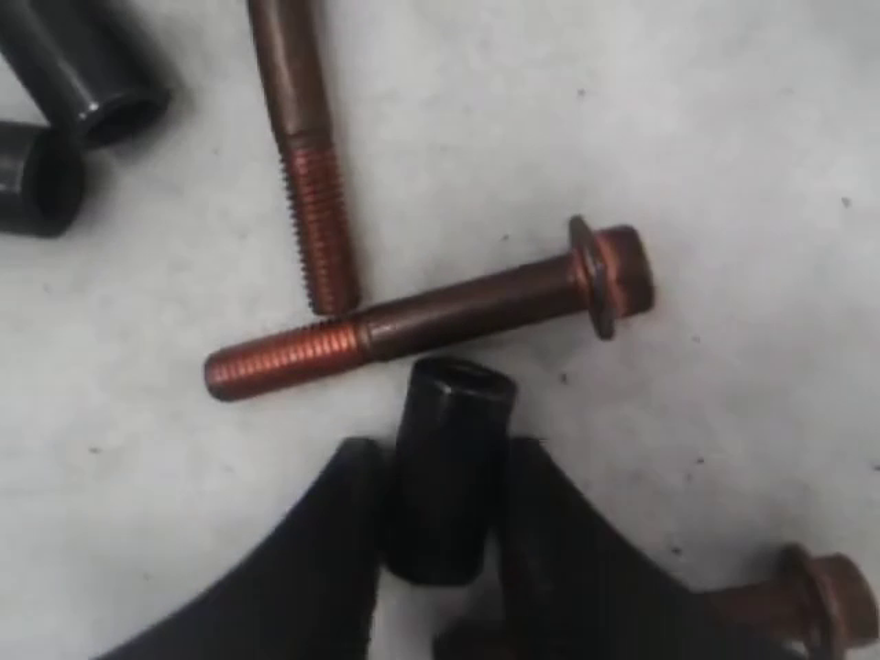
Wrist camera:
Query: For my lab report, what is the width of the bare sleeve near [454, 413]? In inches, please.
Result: About 0.7 inches, judging by the image.
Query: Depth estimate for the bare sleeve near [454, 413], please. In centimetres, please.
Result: Maybe 10.2 centimetres.
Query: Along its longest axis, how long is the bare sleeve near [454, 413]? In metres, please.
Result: It's about 0.036 metres long.
